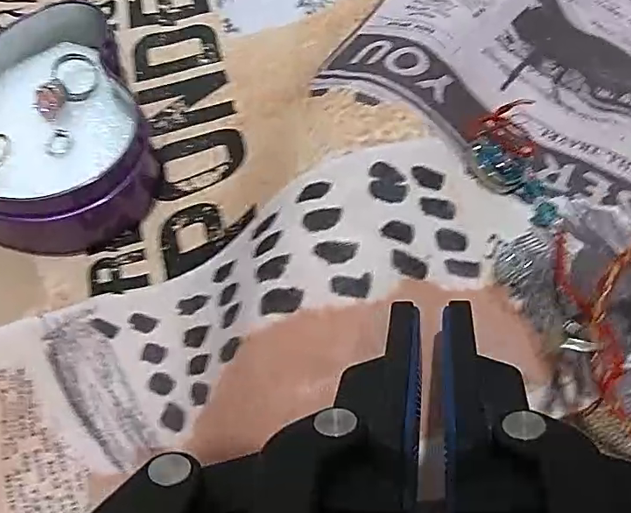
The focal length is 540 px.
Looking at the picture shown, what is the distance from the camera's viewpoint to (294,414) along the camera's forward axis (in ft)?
0.404

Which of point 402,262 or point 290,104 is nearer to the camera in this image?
point 402,262

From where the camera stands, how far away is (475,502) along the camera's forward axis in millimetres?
70

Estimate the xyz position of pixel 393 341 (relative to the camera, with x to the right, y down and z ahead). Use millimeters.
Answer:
(15, 17, 108)

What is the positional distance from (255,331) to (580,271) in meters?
0.094

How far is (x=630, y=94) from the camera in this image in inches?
7.76

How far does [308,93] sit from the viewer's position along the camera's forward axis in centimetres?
19.8

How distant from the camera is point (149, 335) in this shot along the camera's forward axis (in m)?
0.171

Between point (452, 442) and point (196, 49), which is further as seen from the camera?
point (196, 49)

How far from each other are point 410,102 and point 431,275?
2.46 inches

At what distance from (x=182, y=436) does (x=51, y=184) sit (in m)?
0.094

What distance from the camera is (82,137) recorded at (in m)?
0.182

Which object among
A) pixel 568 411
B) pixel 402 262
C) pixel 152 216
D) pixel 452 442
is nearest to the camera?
pixel 452 442

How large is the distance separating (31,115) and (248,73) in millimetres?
96

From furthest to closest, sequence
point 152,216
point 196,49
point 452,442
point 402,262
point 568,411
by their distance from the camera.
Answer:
point 196,49 → point 152,216 → point 402,262 → point 568,411 → point 452,442

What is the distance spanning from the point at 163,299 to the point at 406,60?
4.70 inches

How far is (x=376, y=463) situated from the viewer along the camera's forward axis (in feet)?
0.263

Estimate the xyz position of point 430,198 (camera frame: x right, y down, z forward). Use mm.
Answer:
(34, -17, 157)

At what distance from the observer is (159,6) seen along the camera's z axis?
0.786 feet

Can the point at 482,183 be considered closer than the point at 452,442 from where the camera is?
No

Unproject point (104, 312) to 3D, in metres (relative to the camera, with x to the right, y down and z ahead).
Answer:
(-0.072, 0.020, 0.173)

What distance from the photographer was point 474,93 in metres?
0.185

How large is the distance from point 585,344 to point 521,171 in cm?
6.6
